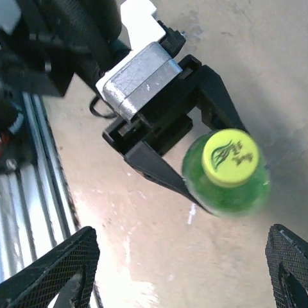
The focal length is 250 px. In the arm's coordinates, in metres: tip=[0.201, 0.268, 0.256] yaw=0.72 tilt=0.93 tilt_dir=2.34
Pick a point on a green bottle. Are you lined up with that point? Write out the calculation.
Green bottle: at (246, 192)
Where the gripper would land, going straight down: (196, 262)
Offset right in the image ≈ 0.036 m
Offset up in the image ≈ 0.034 m
Image right, in the arm's axes = (cos(yaw), sin(yaw)) = (cos(0.72), sin(0.72)) = (0.752, 0.659)
Image up, in the arm's axes = (-sin(yaw), cos(yaw)) = (-0.659, 0.752)
Move = offset right × image right + offset up × image up = 0.036 × (0.752, 0.659) + 0.034 × (-0.659, 0.752) = (0.005, 0.049) m
Target = tip + move = (0.201, 0.268) + (0.005, 0.049) = (0.206, 0.317) m
Length of the move = √(0.005² + 0.049²) = 0.049 m
Lined up (within 0.02 m)? 0.049 ≥ 0.02, so no
